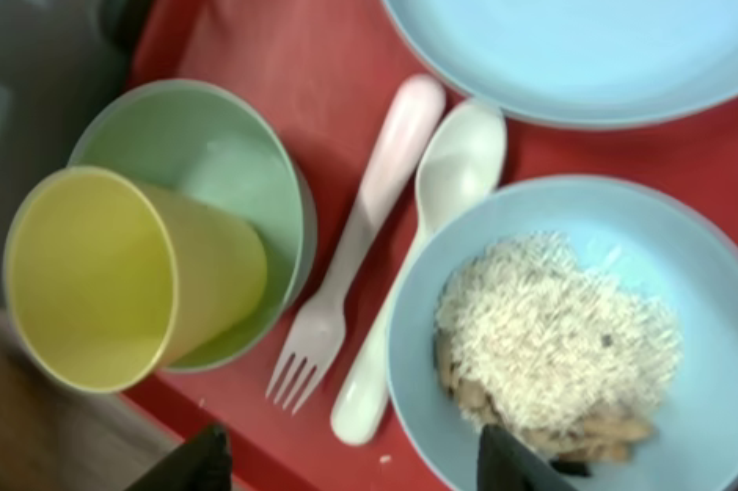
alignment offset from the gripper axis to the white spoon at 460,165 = 43 mm to the right / 20 mm up
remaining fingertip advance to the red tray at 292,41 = 188 mm
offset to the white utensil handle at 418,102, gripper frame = 26 mm to the right / 43 mm up / 150 mm forward
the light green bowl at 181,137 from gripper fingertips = 185 mm
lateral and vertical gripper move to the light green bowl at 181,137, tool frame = 80 mm to the left / 26 mm up
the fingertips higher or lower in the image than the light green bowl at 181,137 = lower
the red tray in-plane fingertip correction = 30 mm to the left / 66 mm up
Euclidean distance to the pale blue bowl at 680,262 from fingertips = 135 mm
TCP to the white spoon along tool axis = 134 mm
